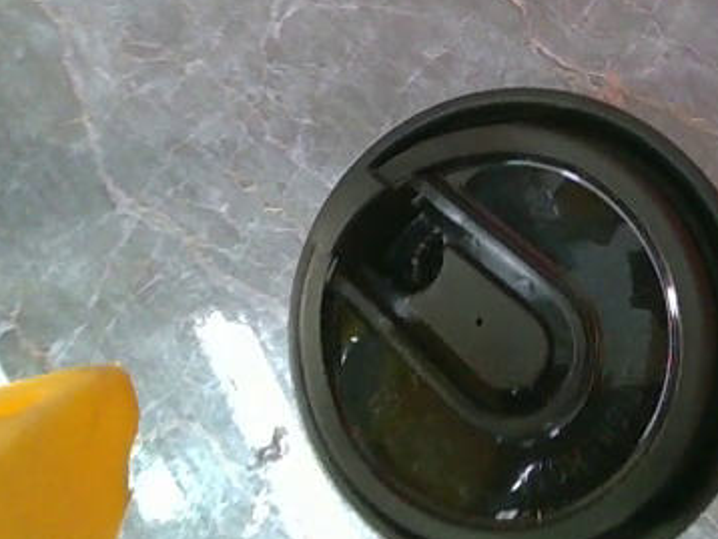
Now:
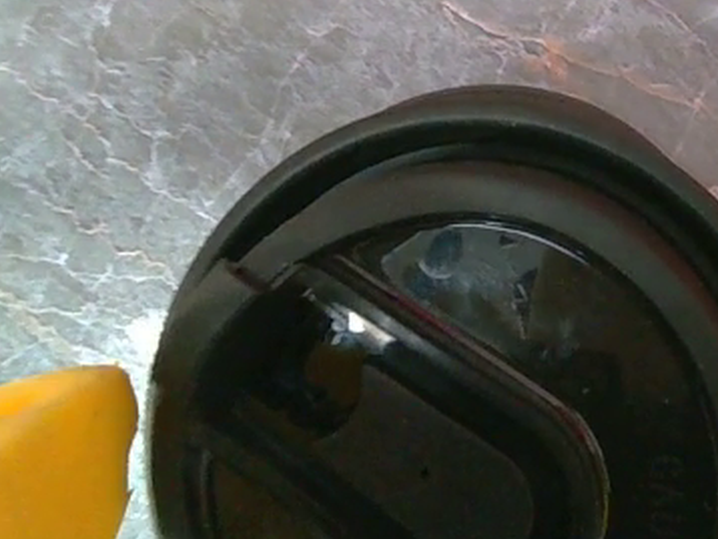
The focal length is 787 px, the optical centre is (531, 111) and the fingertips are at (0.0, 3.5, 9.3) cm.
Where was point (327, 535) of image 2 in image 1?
[410, 358]
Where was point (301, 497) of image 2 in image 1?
[396, 333]
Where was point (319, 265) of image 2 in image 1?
[427, 179]
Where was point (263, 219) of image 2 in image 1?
[393, 149]
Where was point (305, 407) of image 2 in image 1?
[403, 277]
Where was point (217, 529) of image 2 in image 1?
[339, 353]
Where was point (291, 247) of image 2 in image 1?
[411, 163]
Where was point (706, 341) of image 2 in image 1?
[677, 258]
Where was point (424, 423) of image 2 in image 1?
[483, 291]
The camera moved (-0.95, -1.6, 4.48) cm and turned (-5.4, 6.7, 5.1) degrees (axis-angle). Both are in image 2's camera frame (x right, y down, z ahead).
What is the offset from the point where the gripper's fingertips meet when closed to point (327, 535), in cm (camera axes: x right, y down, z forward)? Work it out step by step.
Match in image 1: (410, 358)
Lens distortion: small
Without the rotation = (410, 358) rotated by (5.4, -6.7, -5.1) degrees = (337, 297)
Parallax in y = 297 - 535 = -238 px
Pixels from centre = 297 - 111 = 186 px
Depth = (focal length * move down - pixels from centre * move ahead) / parallax = (787 * (-1.6) - 186 * 4.48) / (-238) = (-1259.2 - 833.28) / (-238) = -2092.48 / (-238) = 8.8 cm
Right of the camera = (x - centre x) * depth / focal length = (327 - 531) * 8.8 / 787 = -2.3 cm
Down from the camera = (y - centre y) * depth / focal length = (535 - 111) * 8.8 / 787 = 4.7 cm
Offset = (right, down, depth) - fingertips = (-2.3, 4.7, 8.8) - (0.0, 3.5, 9.3) = (-2.3, 1.2, -0.5) cm
If I closed now, would that point be between the fingertips? maybe
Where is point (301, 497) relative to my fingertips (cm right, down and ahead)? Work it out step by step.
Match in image 1: (396, 333)
Lens distortion: small
Without the rotation = (396, 333) rotated by (5.4, -6.7, -5.1) degrees = (320, 275)
Parallax in y = 275 - 497 = -222 px
Pixels from centre = 275 - 111 = 164 px
Depth = (focal length * move down - pixels from centre * move ahead) / parallax = (787 * (-1.6) - 164 * 4.48) / (-222) = (-1259.2 - 734.72) / (-222) = -1993.92 / (-222) = 9.0 cm
Right of the camera = (x - centre x) * depth / focal length = (301 - 531) * 9.0 / 787 = -2.6 cm
Down from the camera = (y - centre y) * depth / focal length = (497 - 111) * 9.0 / 787 = 4.4 cm
Offset = (right, down, depth) - fingertips = (-2.6, 4.4, 9.0) - (0.0, 3.5, 9.3) = (-2.6, 0.9, -0.3) cm
If I closed now, would that point be between the fingertips? maybe
